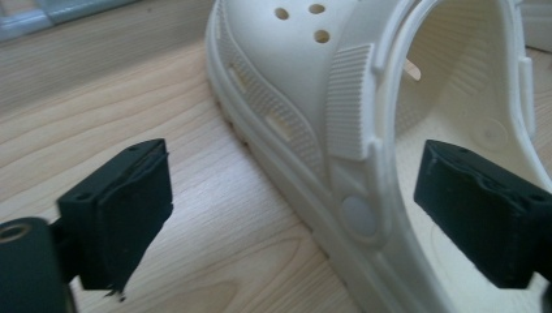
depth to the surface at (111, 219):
65 mm
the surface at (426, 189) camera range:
89 mm
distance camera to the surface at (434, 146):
86 mm
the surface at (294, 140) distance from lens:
116 mm
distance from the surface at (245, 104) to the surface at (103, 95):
98 mm
